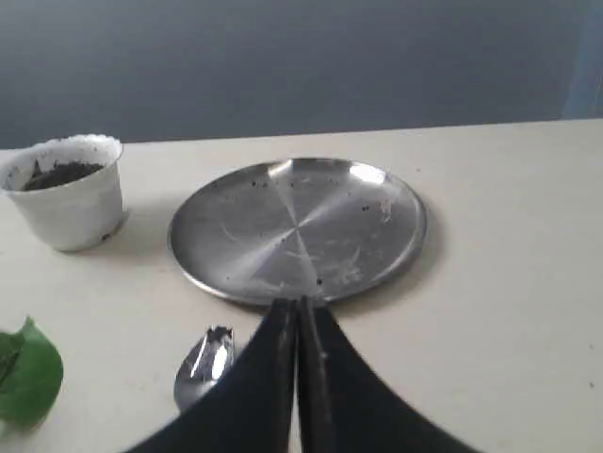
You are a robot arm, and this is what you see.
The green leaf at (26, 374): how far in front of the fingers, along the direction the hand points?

17.5cm

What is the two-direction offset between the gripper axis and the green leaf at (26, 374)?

19.5cm left and 16.0cm down

